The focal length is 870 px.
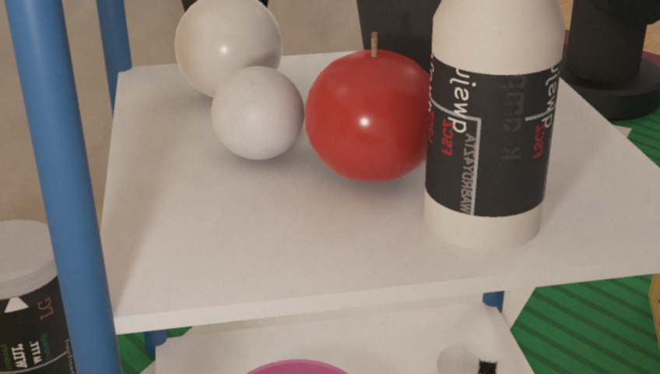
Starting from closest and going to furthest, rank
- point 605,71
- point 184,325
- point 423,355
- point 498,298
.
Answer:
1. point 184,325
2. point 423,355
3. point 498,298
4. point 605,71

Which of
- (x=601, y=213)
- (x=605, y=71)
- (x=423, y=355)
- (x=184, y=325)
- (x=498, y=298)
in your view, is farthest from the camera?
(x=605, y=71)

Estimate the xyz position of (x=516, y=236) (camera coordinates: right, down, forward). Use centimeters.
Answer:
(7.2, 1.9, 33.5)

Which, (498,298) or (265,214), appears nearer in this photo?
(265,214)

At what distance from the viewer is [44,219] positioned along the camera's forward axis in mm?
994

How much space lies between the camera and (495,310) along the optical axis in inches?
25.03

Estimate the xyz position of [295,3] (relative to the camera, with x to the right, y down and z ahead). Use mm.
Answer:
(-45, -239, 1132)

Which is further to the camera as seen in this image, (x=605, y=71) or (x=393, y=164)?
(x=605, y=71)

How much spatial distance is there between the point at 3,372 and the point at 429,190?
27.1cm

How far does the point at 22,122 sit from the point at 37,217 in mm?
117

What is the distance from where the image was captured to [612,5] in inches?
34.59

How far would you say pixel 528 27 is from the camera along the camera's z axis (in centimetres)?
29.5

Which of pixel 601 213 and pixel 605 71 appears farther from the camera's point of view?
pixel 605 71

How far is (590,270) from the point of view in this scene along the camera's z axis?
32.7cm

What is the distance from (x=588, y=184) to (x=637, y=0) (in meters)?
0.574

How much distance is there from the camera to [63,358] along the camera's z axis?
1.594ft

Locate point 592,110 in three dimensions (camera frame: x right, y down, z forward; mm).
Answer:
(137, -40, 451)

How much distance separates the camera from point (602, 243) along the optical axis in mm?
339

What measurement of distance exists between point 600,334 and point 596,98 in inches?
14.91

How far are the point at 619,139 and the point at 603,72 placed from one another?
1.825 ft

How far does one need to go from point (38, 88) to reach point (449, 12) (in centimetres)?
14.2

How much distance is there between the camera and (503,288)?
0.324 metres

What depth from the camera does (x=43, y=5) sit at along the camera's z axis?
0.787 ft
